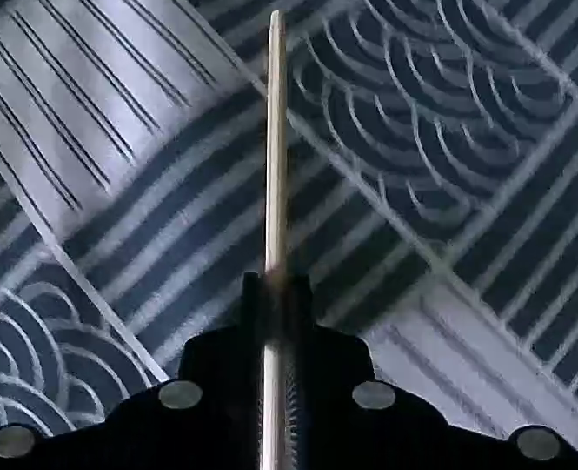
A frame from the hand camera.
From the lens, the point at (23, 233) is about 137 millimeters away.
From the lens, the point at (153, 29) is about 147 millimeters away.
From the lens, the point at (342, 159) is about 145 millimeters away.
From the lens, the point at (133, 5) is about 148 millimeters away.
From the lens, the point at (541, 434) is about 71 millimeters away.
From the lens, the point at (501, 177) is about 146 millimeters away.
